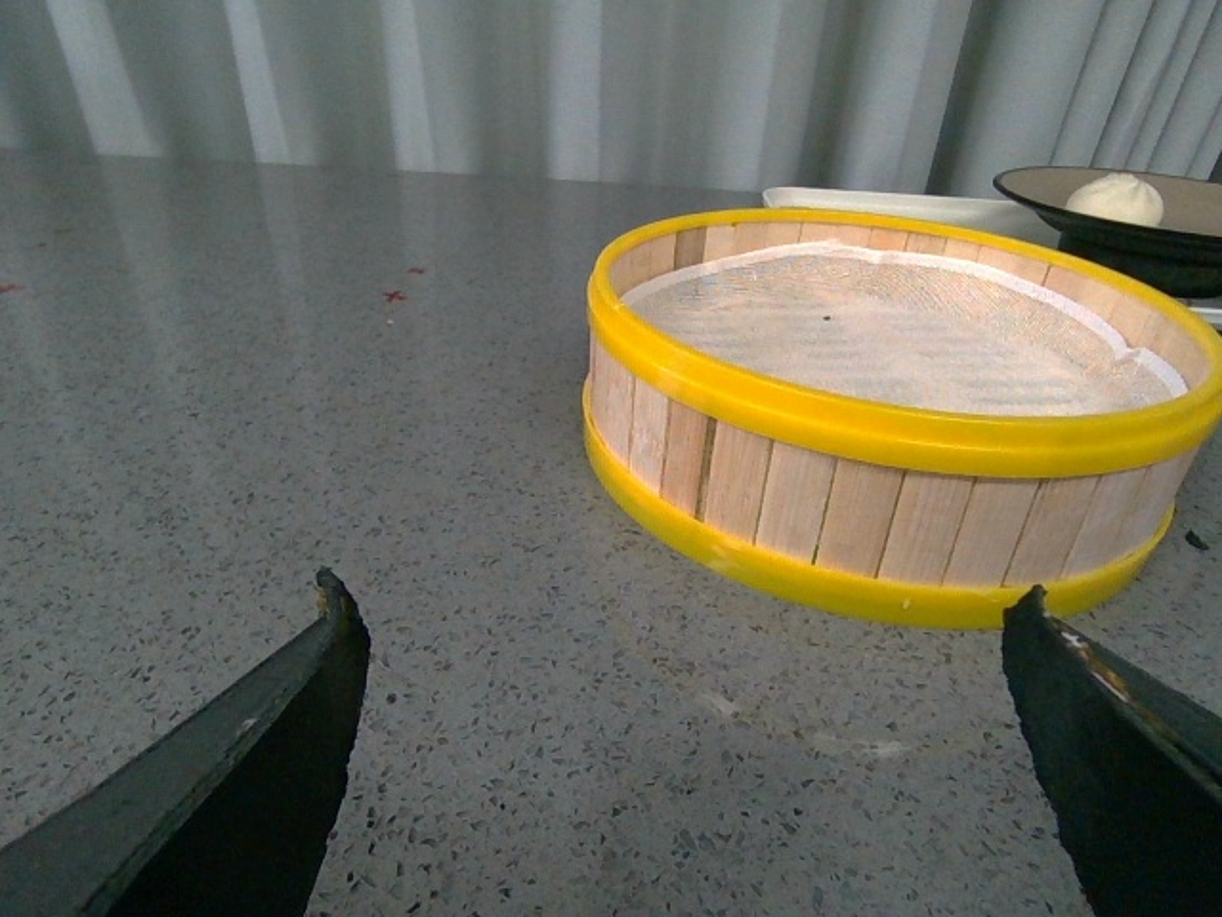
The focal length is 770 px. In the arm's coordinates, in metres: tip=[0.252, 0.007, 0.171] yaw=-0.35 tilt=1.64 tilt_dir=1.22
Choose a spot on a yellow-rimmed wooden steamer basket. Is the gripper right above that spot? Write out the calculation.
Yellow-rimmed wooden steamer basket: at (860, 507)
Going straight down, the gripper lands: below the picture
Gap right in the picture ≈ 0.059 m
Gap up in the picture ≈ 0.095 m
Picture right, in the arm's axes = (cos(yaw), sin(yaw)) = (cos(-0.35), sin(-0.35)) = (0.939, -0.343)
Picture up, in the arm's axes = (-sin(yaw), cos(yaw)) = (0.343, 0.939)
Move = gap right · picture right + gap up · picture up = 0.059 · (0.939, -0.343) + 0.095 · (0.343, 0.939) = (0.088, 0.069) m
Goal = tip + move = (0.252, 0.007) + (0.088, 0.069) = (0.340, 0.076) m
Length of the move = √(0.088² + 0.069²) = 0.112 m
Lined up (within 0.02 m)? 0.112 ≥ 0.02, so no
